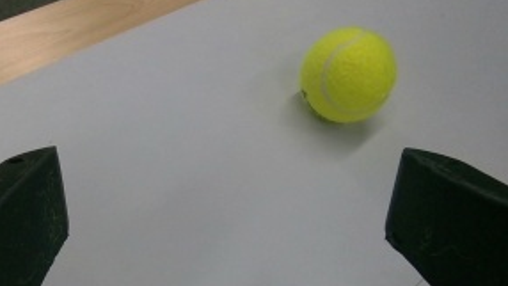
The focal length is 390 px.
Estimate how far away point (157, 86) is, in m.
0.305
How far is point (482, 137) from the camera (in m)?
0.306
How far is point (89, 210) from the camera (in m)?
0.244
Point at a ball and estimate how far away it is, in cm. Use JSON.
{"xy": [347, 73], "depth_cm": 25.3}
